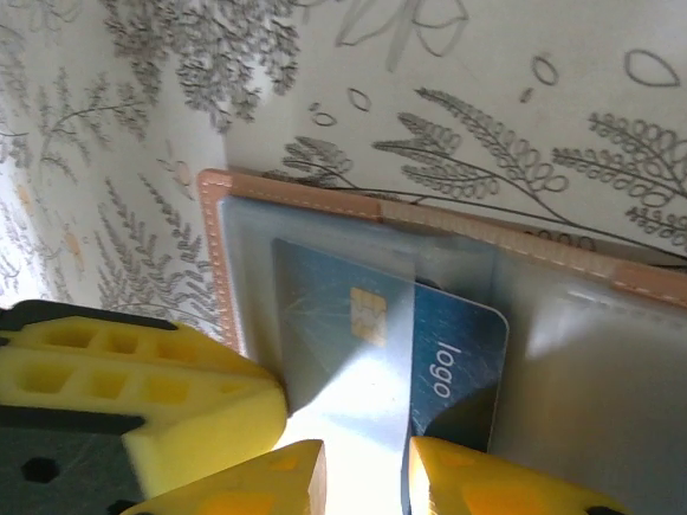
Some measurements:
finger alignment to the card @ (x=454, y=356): 1.5 cm to the right, then 2.5 cm up
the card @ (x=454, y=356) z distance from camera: 8.3 cm
